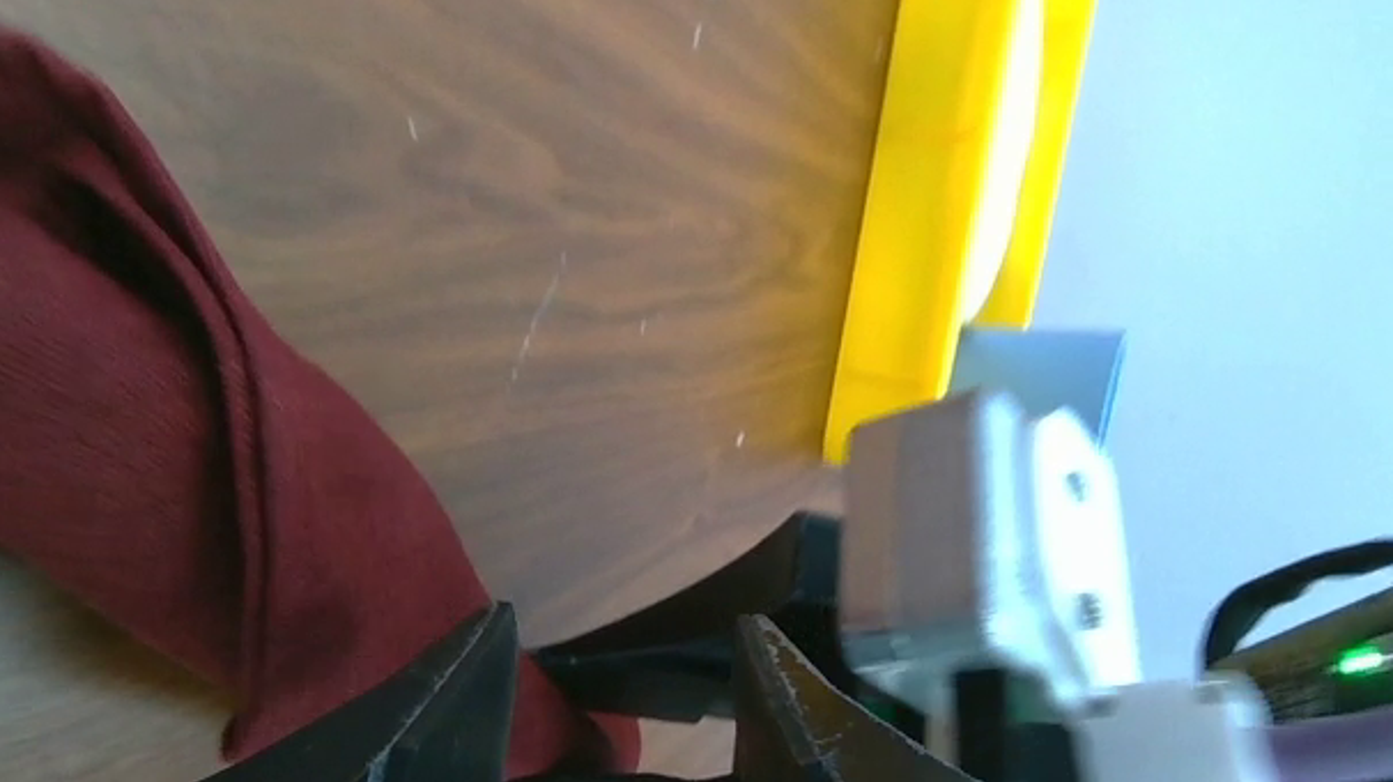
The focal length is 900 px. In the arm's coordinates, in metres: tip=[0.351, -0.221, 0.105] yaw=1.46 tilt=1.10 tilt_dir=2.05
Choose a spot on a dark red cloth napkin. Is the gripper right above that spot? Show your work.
Dark red cloth napkin: pixel (122, 426)
Where the gripper would land: (622, 629)
Offset right in the picture ≈ -0.040 m
Offset up in the picture ≈ 0.034 m
Picture right, in the arm's axes = (cos(yaw), sin(yaw)) = (cos(1.46), sin(1.46)) = (0.111, 0.994)
Picture up, in the arm's axes = (-sin(yaw), cos(yaw)) = (-0.994, 0.111)
Move = offset right * picture right + offset up * picture up = -0.040 * (0.111, 0.994) + 0.034 * (-0.994, 0.111) = (-0.038, -0.036) m
New position = tip + move = (0.351, -0.221) + (-0.038, -0.036) = (0.313, -0.257) m
Distance to move = sqrt((-0.038)^2 + (-0.036)^2) = 0.052 m
Lined up (within 0.02 m)? 0.052 >= 0.02, so no
